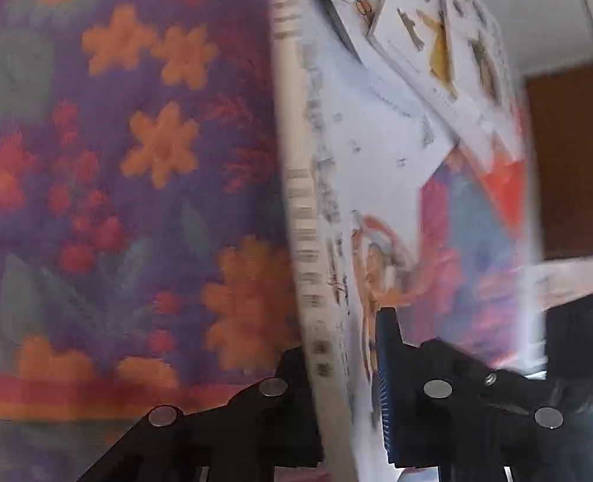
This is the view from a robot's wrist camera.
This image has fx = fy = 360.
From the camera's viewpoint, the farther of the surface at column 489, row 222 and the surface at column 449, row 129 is the surface at column 489, row 222.
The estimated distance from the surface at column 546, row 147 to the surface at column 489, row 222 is 34.7 centimeters.
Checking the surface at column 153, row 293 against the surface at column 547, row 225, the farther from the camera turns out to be the surface at column 547, row 225.
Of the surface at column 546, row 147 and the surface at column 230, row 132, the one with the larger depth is the surface at column 546, row 147.
